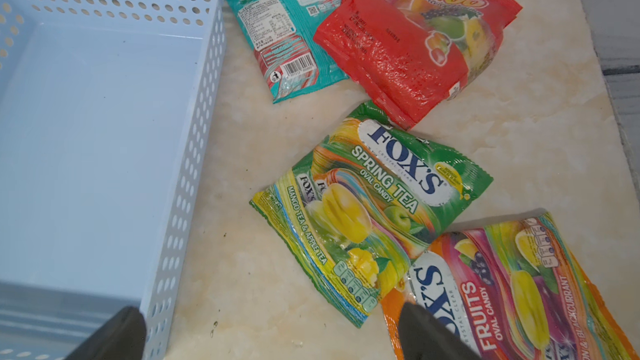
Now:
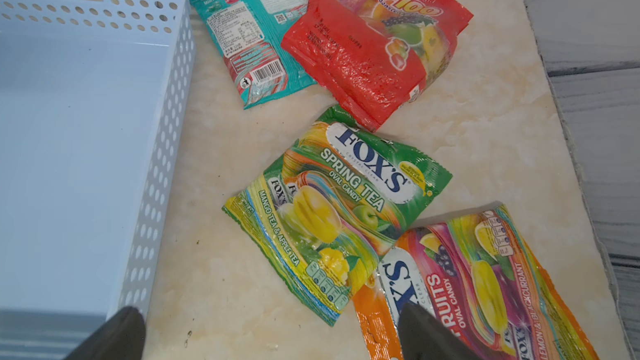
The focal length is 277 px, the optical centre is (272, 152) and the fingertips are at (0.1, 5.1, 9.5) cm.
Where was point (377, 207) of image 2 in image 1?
[410, 208]
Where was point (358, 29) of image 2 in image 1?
[396, 21]
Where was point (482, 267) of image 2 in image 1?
[522, 278]
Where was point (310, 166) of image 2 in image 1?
[340, 163]
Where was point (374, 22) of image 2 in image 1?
[413, 15]
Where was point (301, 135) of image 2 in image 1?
[332, 132]
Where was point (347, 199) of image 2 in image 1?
[378, 199]
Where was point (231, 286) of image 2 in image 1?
[257, 281]
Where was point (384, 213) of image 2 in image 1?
[417, 215]
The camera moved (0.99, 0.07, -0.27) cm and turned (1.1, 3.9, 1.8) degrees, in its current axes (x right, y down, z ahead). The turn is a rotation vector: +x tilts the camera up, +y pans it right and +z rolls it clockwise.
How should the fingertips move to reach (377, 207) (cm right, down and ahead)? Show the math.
Match in image 1: (410, 208)
Lens distortion: small
With the camera's turn undone = (410, 208) rotated by (-1.1, -3.9, -1.8) degrees = (389, 208)
Shift in x = 389 - 377 = 12 px
Pixels from centre = 389 - 272 = 117 px
Depth = (focal length * move right - pixels from centre * move ahead) / shift = (277 * 0.99 - 117 * (-0.27)) / 12 = (274.23 - (-31.59)) / 12 = 305.82 / 12 = 25.5 cm
Right of the camera ~ 9.7 cm
Down from the camera ~ 4.6 cm
From the fingertips = (right, down, depth) - fingertips = (9.7, 4.6, 25.5) - (0.1, 5.1, 9.5) = (9.6, -0.5, 16.0) cm
Between the fingers? no
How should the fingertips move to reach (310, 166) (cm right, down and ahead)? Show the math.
Match in image 1: (340, 163)
Lens distortion: small
With the camera's turn undone = (340, 163) rotated by (-1.1, -3.9, -1.8) degrees = (321, 166)
Shift in x = 321 - 310 = 11 px
Pixels from centre = 321 - 272 = 49 px
Depth = (focal length * move right - pixels from centre * move ahead) / shift = (277 * 0.99 - 49 * (-0.27)) / 11 = (274.23 - (-13.23)) / 11 = 287.46 / 11 = 26.1 cm
Right of the camera = (x - centre x) * depth / focal length = (310 - 272) * 26.1 / 277 = 3.6 cm
Down from the camera = (y - centre y) * depth / focal length = (166 - 152) * 26.1 / 277 = 1.3 cm
From the fingertips = (right, down, depth) - fingertips = (3.6, 1.3, 26.1) - (0.1, 5.1, 9.5) = (3.5, -3.8, 16.6) cm
Between the fingers? no
